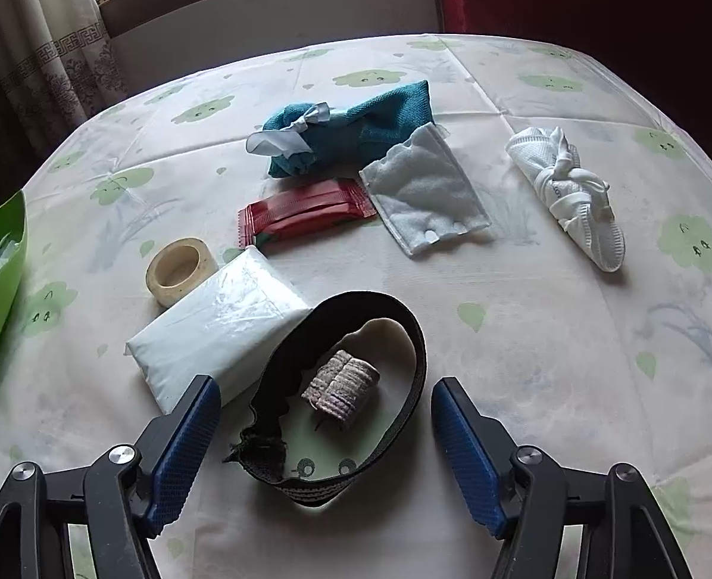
Please tell me the depth of the spot at [94, 73] as seen from the camera. Report lengths in metres. Round it. Digits only. 0.61
Work out how far the red packet at [305, 214] is from the camera's viewpoint. Report lengths in metres. Round it. Digits only. 0.18
Depth estimate for the small woven roll at [341, 386], please. Report lengths in metres. Round it. Digits only. 0.12
What is the depth value of the white soft pack at [215, 333] in metres? Round it. Digits only. 0.13
The knotted white cloth at [568, 189] — depth in metres? Round it. Digits only. 0.15
how far away is the tape roll at [181, 270] from the camera in this shot
Report lengths in metres. Round it. Digits only. 0.17
For this image, is the table at [562, 357] less than 0.067 m away from the camera? nope
